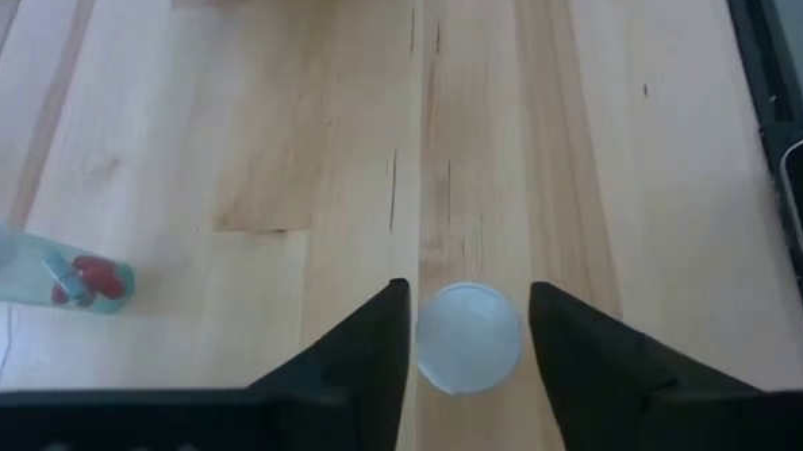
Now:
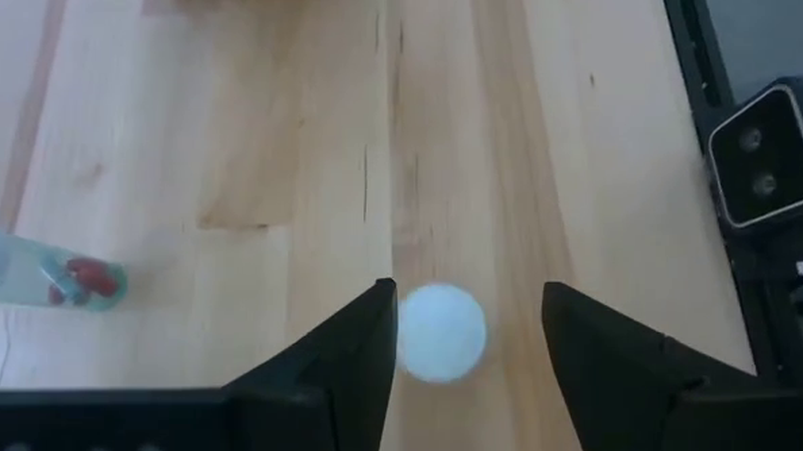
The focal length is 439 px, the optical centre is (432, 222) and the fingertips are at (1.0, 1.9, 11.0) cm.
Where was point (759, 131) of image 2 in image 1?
out of view
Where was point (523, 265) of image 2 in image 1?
[562, 279]
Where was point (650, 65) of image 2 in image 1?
[712, 75]
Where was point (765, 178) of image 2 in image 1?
out of view
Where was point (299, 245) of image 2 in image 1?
[318, 251]
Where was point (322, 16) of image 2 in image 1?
[355, 14]
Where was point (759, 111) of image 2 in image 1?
out of view
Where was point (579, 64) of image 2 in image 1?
[632, 70]
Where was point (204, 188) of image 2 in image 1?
[221, 189]
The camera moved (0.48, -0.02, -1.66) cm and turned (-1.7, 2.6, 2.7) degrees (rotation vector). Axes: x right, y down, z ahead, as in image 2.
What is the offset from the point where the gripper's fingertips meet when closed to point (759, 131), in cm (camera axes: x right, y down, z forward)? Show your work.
Match in image 1: out of view, so can't triangulate
Estimated depth ~ 16.1 cm
Right of the camera ~ 12.2 cm
Down from the camera ~ -3.4 cm
Offset = (right, down, depth) - fingertips = (12.2, -3.4, 16.1) - (1.0, 1.9, 11.0) = (11.2, -5.3, 5.1) cm
Between the fingers? no
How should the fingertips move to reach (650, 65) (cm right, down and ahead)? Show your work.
Match in image 1: (712, 75)
Lens distortion: small
Corrected for the turn = (712, 75) rotated by (1.7, -2.6, -2.7) degrees = (680, 52)
Shift in x = 680 - 650 = 30 px
Pixels from centre = 680 - 432 = 248 px
Depth = (focal length * move right - pixels from centre * move ahead) / shift = (439 * 0.48 - 248 * (-1.66)) / 30 = (210.72 - (-411.68)) / 30 = 622.4 / 30 = 20.7 cm
Right of the camera ~ 10.4 cm
Down from the camera ~ -7.5 cm
Offset = (right, down, depth) - fingertips = (10.4, -7.5, 20.7) - (1.0, 1.9, 11.0) = (9.4, -9.4, 9.7) cm
Between the fingers? no
